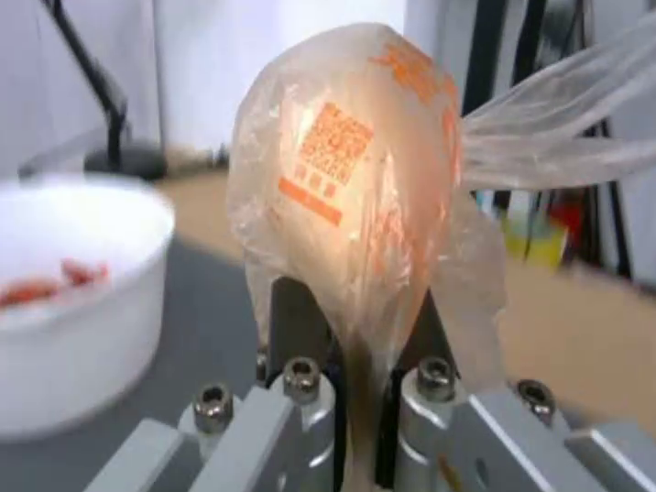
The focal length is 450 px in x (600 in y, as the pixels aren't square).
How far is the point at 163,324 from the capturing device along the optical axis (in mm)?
455

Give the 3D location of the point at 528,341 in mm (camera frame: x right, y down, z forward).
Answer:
(207, 75, 471)

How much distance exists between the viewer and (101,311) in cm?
32.7

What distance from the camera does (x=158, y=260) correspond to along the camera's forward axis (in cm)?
37.3

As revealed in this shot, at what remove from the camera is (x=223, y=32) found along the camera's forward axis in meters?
0.849

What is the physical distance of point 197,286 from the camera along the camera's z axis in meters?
0.518

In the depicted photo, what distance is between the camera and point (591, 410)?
0.395m

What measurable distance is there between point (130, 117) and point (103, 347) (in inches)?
28.91

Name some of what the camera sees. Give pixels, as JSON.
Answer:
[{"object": "small knotted clear bag", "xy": [360, 205]}]

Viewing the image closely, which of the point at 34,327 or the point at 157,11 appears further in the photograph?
the point at 157,11

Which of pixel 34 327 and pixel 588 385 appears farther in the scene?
pixel 588 385

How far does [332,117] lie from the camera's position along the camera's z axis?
117 mm

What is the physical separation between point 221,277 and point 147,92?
21.76 inches

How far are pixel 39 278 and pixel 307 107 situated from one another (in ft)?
1.515

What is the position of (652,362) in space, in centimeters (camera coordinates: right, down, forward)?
(32.4, 8.8, 45.8)

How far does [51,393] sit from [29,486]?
0.167 feet

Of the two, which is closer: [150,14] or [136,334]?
[136,334]

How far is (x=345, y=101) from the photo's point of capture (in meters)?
0.118
